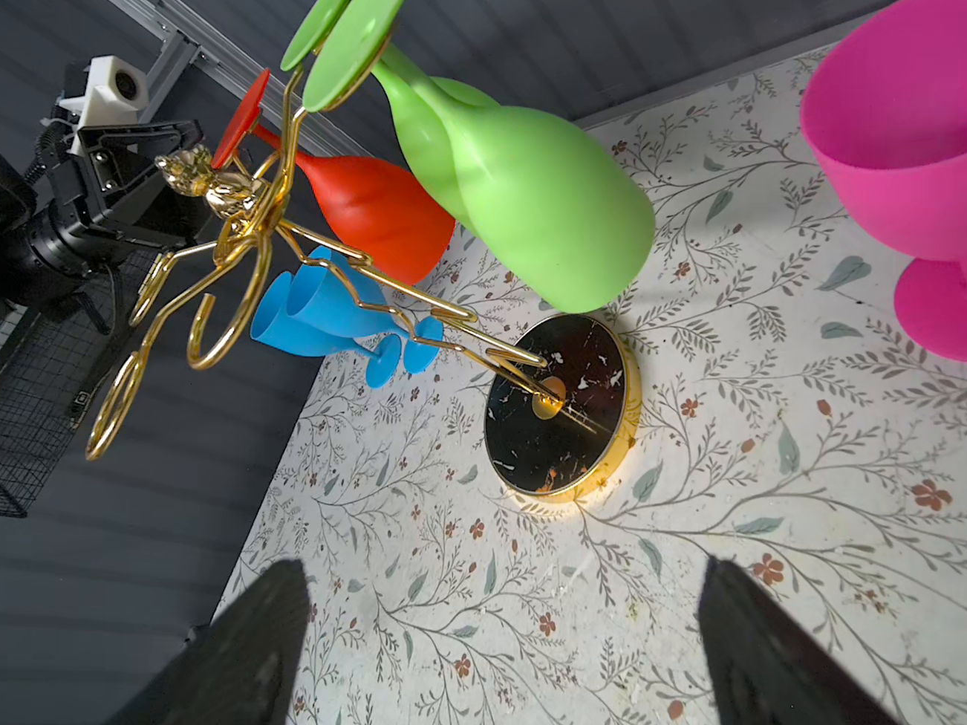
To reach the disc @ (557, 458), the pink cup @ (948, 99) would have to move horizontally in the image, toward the left.
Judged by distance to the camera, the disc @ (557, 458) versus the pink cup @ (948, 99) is farther.
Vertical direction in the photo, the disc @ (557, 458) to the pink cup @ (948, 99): up.
